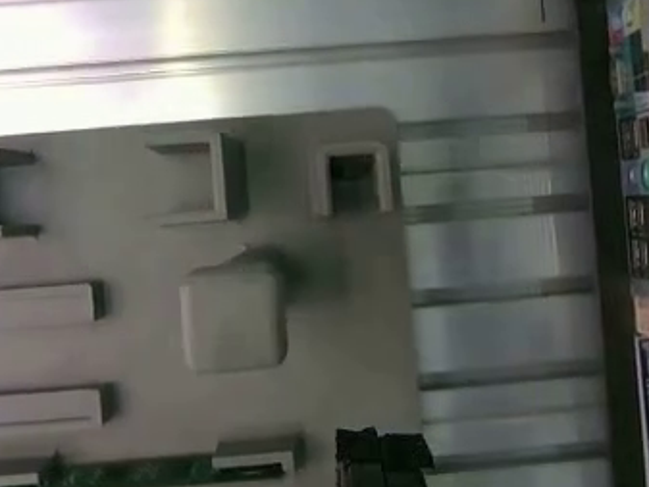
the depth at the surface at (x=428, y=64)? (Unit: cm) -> 36.0 centimetres.
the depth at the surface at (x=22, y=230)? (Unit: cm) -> 33.7 centimetres.
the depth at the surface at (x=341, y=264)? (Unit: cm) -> 35.8 centimetres.
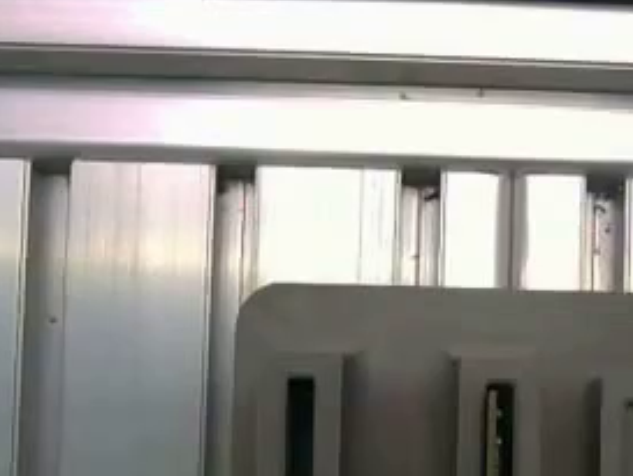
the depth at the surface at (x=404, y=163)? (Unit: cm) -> 20.1 centimetres.
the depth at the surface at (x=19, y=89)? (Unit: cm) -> 21.1 centimetres.
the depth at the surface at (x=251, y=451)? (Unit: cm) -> 18.3 centimetres.
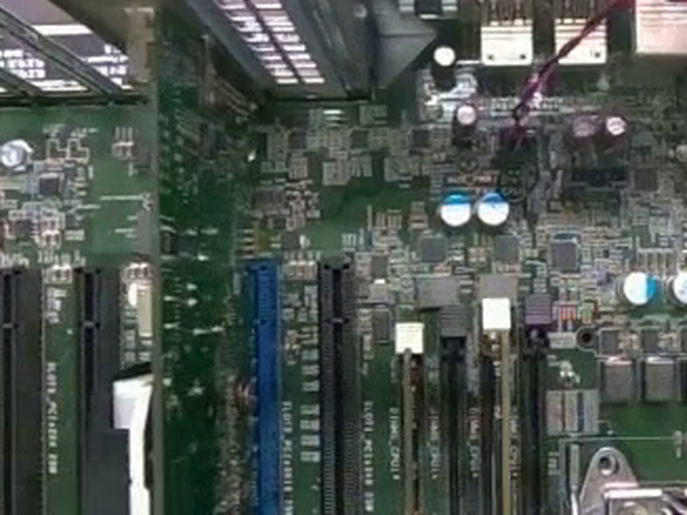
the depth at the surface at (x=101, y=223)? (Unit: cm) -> 22.5 centimetres.
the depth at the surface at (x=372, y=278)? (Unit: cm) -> 21.5 centimetres.
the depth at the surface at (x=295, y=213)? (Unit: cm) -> 21.9 centimetres.
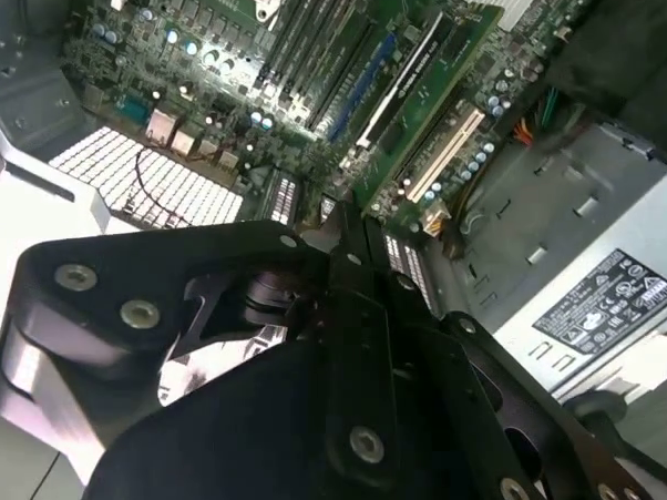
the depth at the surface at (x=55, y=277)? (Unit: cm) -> 7.0 centimetres.
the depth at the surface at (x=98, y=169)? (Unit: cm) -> 27.0 centimetres.
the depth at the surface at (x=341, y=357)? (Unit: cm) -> 8.0 centimetres.
